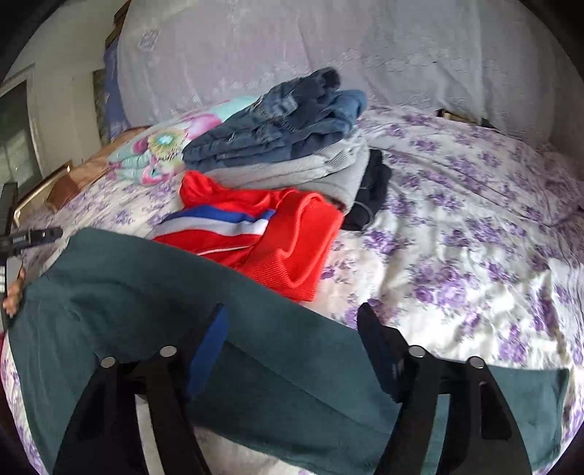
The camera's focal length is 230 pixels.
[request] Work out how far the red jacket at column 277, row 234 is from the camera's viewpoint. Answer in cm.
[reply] 19.4 centimeters.
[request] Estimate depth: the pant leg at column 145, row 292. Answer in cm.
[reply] 18.1 centimeters.
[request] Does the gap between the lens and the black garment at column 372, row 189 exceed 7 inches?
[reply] Yes.
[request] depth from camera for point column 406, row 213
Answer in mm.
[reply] 279 millimeters.
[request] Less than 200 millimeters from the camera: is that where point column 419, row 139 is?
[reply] No.
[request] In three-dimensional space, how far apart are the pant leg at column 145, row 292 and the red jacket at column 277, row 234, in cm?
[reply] 14.2 centimeters.
